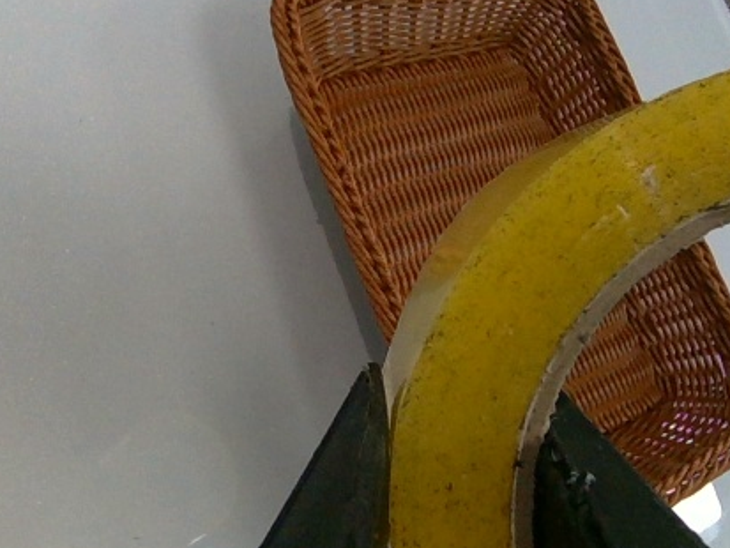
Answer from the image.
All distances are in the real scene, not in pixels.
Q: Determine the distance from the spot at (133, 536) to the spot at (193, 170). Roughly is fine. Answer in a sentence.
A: My estimate is 191 mm.
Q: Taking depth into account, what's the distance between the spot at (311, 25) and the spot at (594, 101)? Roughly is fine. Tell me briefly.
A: Just about 197 mm.
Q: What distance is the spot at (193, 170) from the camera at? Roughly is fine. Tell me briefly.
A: About 398 mm from the camera.
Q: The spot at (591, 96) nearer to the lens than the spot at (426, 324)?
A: no
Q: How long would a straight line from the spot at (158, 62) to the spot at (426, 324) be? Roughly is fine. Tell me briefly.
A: Somewhere around 374 mm.
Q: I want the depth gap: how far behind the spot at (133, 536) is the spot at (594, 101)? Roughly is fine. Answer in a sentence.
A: That's about 128 mm.
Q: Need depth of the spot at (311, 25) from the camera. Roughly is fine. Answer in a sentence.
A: The camera is 382 mm from the spot at (311, 25).
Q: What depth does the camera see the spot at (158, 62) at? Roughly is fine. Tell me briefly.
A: Somewhere near 412 mm.
